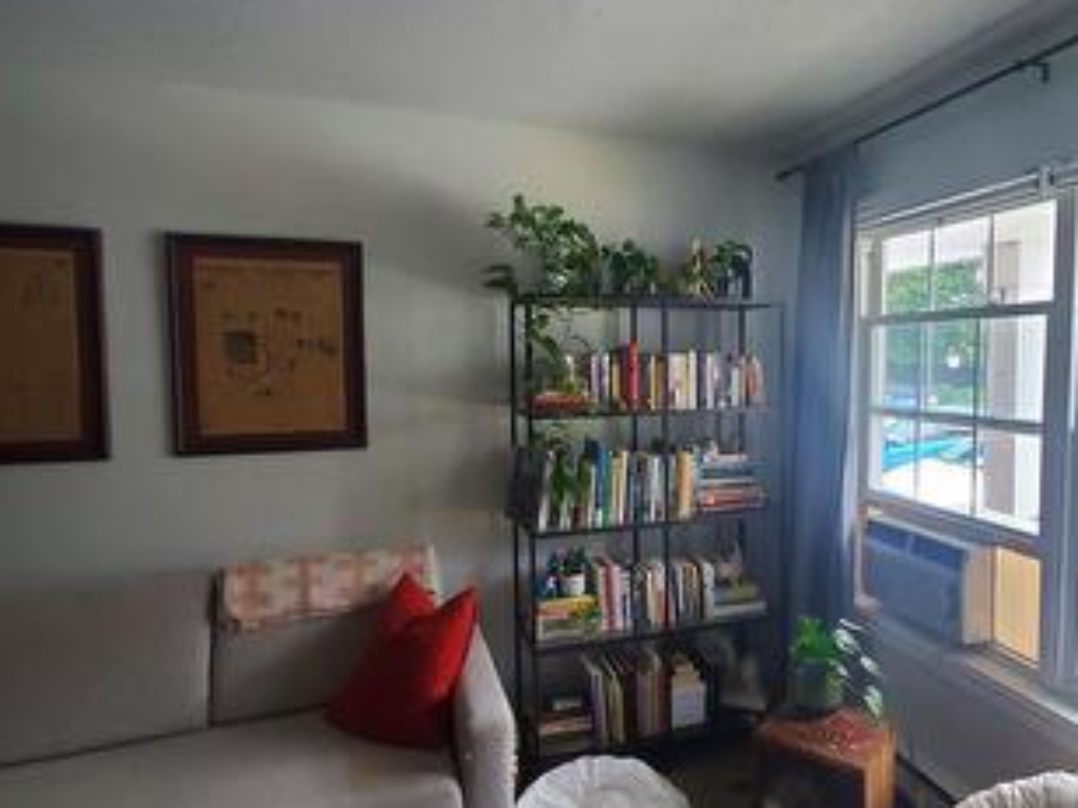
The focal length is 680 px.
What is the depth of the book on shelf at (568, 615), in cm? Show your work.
Edges: (535, 621), (601, 615)
Physical span ≈ 22.6 cm
Span in pixels = √((601 - 535)² + (621 - 615)²) = 66 px
Distance from the camera = focal length · physical span / span in pixels = 680 · 22.6 / 66 = 232.8 cm
